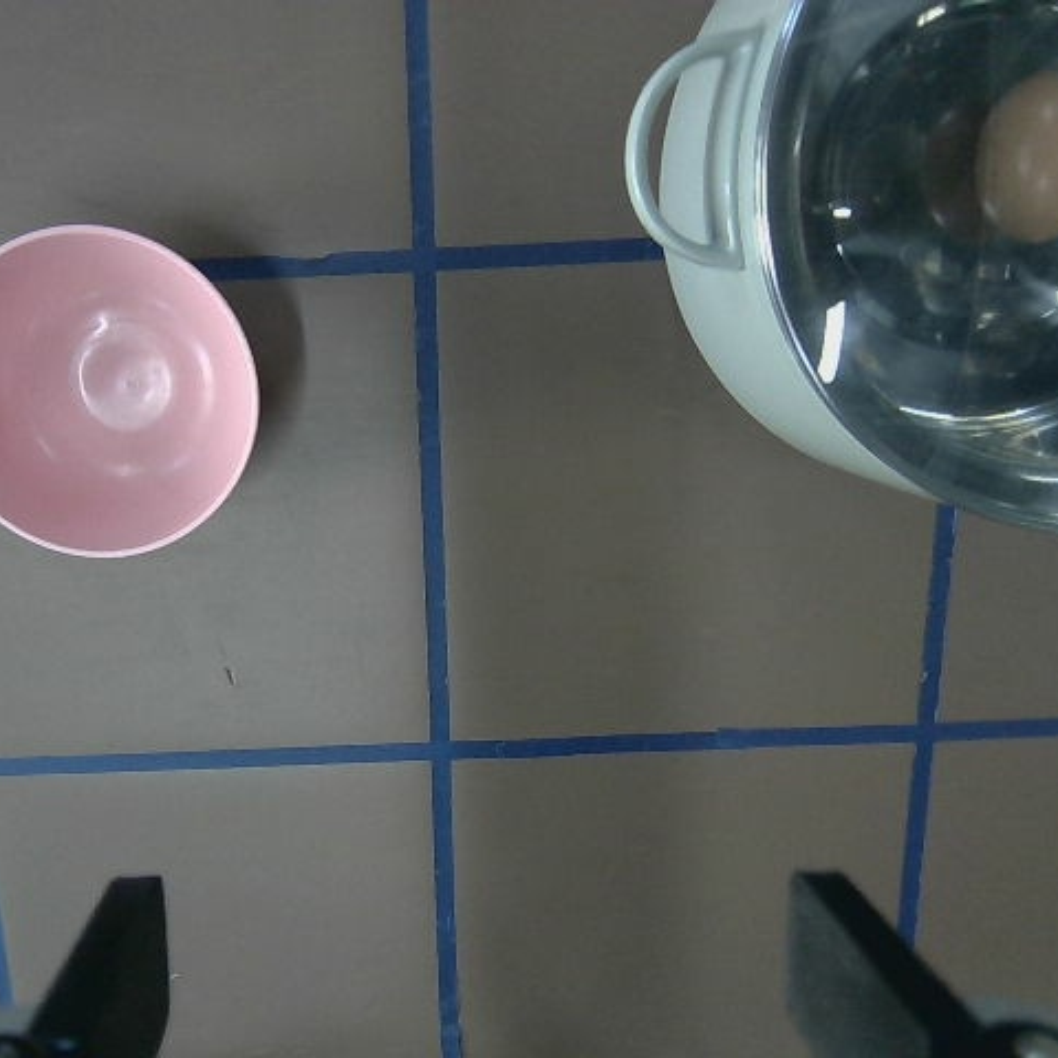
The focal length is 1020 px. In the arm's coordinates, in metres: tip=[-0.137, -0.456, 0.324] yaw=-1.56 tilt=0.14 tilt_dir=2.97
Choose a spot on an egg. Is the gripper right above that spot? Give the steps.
Egg: at (1034, 142)
Spot straight below the gripper: (436, 489)
Error right in the image ≈ 0.212 m
Error up in the image ≈ 0.142 m
Image right, in the arm's axes = (cos(yaw), sin(yaw)) = (cos(-1.56), sin(-1.56)) = (0.011, -1.000)
Image up, in the arm's axes = (-sin(yaw), cos(yaw)) = (1.000, 0.011)
Move = error right × image right + error up × image up = 0.212 × (0.011, -1.000) + 0.142 × (1.000, 0.011) = (0.144, -0.210) m
Target = tip + move = (-0.137, -0.456) + (0.144, -0.210) = (0.007, -0.666) m
Distance to move = √(0.144² + (-0.210)²) = 0.255 m
Lined up (within 0.02 m)? 0.255 ≥ 0.02, so no
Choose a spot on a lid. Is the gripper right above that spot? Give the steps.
Lid: at (926, 126)
Spot straight below the gripper: (436, 489)
Error right in the image ≈ 0.183 m
Error up in the image ≈ 0.150 m
Image right, in the arm's axes = (cos(yaw), sin(yaw)) = (cos(-1.56), sin(-1.56)) = (0.011, -1.000)
Image up, in the arm's axes = (-sin(yaw), cos(yaw)) = (1.000, 0.011)
Move = error right × image right + error up × image up = 0.183 × (0.011, -1.000) + 0.150 × (1.000, 0.011) = (0.152, -0.181) m
Target = tip + move = (-0.137, -0.456) + (0.152, -0.181) = (0.015, -0.637) m
Distance to move = √(0.152² + (-0.181)²) = 0.236 m
Lined up (within 0.02 m)? 0.236 ≥ 0.02, so no
